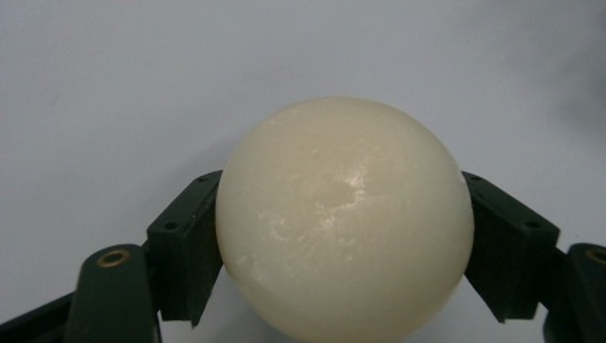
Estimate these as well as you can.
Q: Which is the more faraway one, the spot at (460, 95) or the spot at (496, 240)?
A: the spot at (460, 95)
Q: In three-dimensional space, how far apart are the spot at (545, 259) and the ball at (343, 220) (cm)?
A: 4.5 cm
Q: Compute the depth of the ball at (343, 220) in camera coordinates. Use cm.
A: 6.6 cm
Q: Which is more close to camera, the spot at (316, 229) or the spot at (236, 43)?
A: the spot at (316, 229)
